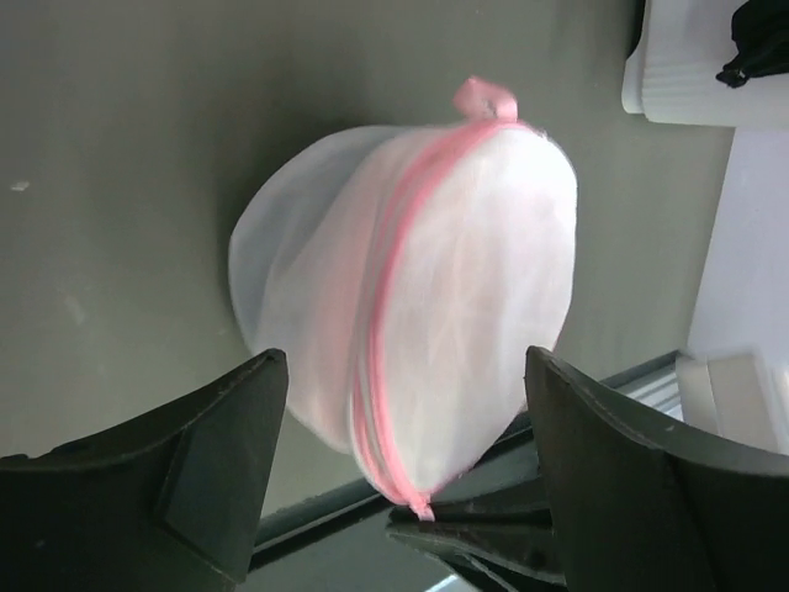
**Question:** how far forward must the claw go to be level with the black garment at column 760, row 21
**Answer:** 28.8 centimetres

**Question:** How far away along the pointing direction is the bag at column 403, row 255 from the gripper fingertips?
**Answer:** 4.3 centimetres

**Question:** Lateral offset, tool tip to the black garment?
**Answer:** right 25.0 centimetres

